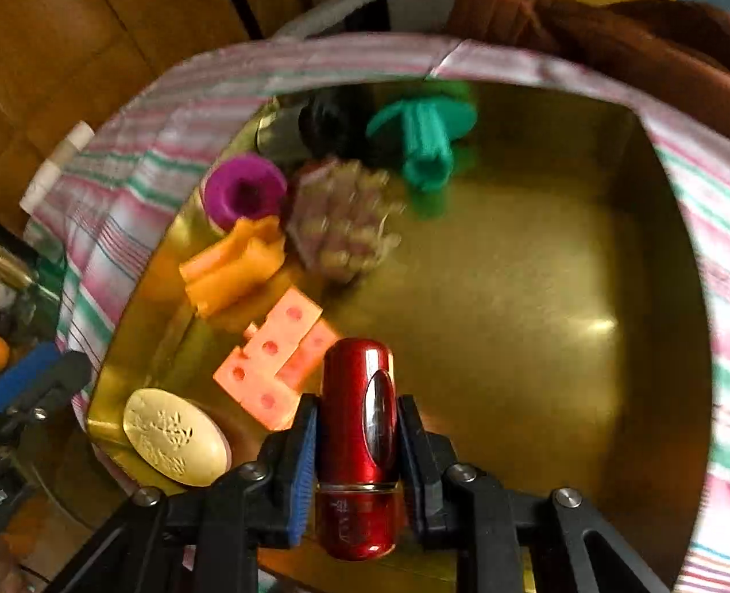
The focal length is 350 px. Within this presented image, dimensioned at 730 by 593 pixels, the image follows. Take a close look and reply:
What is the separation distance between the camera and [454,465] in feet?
0.264

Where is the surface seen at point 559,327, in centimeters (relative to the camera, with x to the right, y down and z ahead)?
(9.9, 1.5, 16.0)

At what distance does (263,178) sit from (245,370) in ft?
0.386

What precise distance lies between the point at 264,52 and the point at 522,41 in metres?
0.401

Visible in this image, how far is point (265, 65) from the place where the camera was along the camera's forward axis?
1.407ft

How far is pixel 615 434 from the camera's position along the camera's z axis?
0.127 meters

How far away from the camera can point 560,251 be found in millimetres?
179

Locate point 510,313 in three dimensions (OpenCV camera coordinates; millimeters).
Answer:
(75, 8, 171)

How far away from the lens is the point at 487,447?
5.63 inches

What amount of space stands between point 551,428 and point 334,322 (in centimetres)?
12.5

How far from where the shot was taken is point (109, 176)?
0.403 meters

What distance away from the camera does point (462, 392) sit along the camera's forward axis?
0.158m

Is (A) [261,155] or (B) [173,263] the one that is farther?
(A) [261,155]

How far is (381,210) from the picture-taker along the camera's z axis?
0.174 meters

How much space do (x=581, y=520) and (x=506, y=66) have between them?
387 millimetres

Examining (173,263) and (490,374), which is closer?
(490,374)

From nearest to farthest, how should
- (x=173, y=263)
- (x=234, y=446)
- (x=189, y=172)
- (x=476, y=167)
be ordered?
(x=234, y=446) < (x=173, y=263) < (x=476, y=167) < (x=189, y=172)

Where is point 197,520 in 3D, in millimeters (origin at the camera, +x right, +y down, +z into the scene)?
(-37, 50, 61)

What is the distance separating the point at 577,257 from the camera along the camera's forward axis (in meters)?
0.175

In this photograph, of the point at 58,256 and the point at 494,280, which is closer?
the point at 494,280

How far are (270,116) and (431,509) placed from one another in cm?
26.9

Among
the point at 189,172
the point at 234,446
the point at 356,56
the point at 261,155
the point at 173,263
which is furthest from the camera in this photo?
the point at 356,56

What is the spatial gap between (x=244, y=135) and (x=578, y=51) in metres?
0.365
